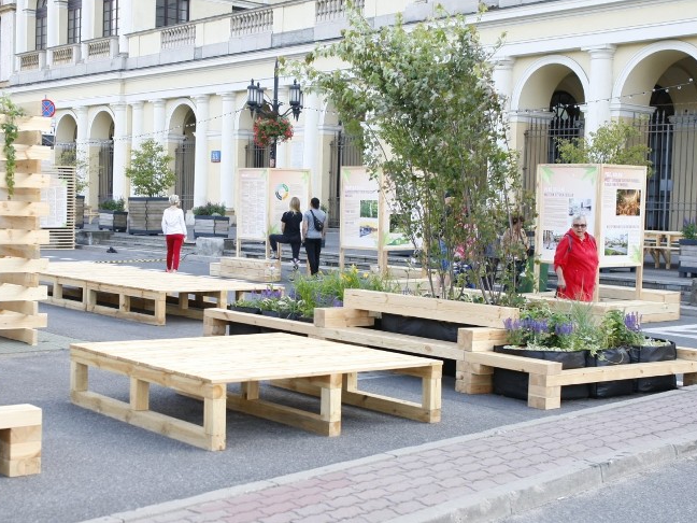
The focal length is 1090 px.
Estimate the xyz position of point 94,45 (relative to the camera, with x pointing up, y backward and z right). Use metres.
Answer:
(8.79, -44.13, -10.36)

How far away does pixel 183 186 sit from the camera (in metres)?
42.1

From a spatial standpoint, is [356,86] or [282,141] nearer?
[356,86]

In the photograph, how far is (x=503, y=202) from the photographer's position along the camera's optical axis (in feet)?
36.9

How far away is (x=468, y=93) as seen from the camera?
35.7 feet

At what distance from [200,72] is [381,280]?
91.5ft

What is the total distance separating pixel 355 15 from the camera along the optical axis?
11.6m

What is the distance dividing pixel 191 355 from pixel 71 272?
8.97 metres

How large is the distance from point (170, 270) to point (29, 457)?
16.0 metres

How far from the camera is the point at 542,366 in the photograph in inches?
359

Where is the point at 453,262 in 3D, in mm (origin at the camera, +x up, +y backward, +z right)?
(-5, -11248, 1075)

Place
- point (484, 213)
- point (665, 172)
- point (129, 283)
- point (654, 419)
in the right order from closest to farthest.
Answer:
point (654, 419)
point (484, 213)
point (129, 283)
point (665, 172)

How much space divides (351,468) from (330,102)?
6304 millimetres

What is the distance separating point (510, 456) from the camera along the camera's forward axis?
7206mm

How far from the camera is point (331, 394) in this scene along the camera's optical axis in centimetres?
775

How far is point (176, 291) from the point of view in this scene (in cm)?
1405

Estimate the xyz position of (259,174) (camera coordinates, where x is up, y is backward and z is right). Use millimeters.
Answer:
(1885, -23713, -1932)

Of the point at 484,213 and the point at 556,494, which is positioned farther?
the point at 484,213

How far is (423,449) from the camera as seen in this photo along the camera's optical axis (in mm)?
7287

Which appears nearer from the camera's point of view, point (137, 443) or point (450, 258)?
point (137, 443)

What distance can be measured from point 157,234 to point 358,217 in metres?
17.0

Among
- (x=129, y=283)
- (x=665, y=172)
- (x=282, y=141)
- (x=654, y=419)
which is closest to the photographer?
(x=654, y=419)

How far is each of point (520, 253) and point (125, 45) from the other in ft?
111
